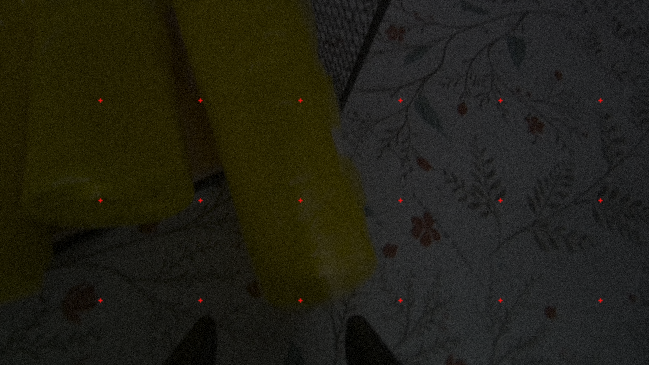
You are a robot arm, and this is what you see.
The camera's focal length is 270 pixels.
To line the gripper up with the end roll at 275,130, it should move 0.2 inches to the left and 2.5 inches up.
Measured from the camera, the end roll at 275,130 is 3.3 inches away.
